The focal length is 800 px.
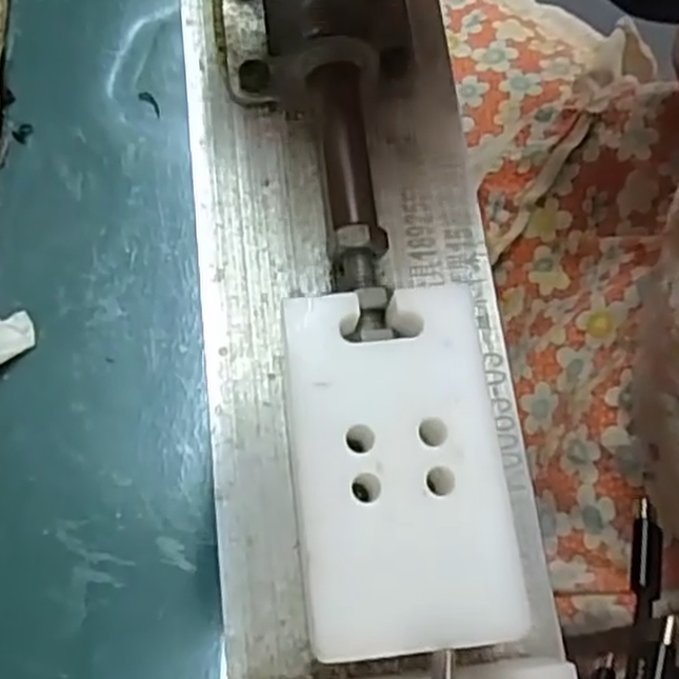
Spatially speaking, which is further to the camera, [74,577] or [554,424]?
[554,424]

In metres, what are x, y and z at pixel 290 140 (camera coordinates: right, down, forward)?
(-0.015, -0.058, 0.230)

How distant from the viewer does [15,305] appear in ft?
0.722

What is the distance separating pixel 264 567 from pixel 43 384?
0.256ft

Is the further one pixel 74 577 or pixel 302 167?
pixel 302 167

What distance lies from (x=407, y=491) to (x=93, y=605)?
0.092 m

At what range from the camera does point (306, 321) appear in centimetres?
17.1

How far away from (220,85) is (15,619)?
6.13 inches

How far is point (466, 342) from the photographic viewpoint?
172 mm

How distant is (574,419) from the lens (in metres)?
0.341

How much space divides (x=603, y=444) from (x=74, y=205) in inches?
8.60

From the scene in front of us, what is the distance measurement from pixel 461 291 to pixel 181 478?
0.091m

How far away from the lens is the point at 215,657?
20.1 cm

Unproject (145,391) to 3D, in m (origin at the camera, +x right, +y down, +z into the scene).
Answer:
(-0.054, 0.014, 0.217)

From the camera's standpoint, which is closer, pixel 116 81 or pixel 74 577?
pixel 74 577

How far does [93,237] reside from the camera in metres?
0.228

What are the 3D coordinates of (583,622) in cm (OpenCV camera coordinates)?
(9.0, 10.5, 30.9)

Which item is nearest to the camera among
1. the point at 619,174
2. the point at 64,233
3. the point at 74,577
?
the point at 74,577

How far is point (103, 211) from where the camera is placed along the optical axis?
230mm

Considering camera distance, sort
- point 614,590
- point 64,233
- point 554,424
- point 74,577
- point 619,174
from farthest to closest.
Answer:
1. point 619,174
2. point 554,424
3. point 614,590
4. point 64,233
5. point 74,577

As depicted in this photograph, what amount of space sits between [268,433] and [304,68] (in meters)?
0.095

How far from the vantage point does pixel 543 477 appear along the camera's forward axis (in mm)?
350

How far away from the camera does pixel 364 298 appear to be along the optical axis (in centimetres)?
18.6
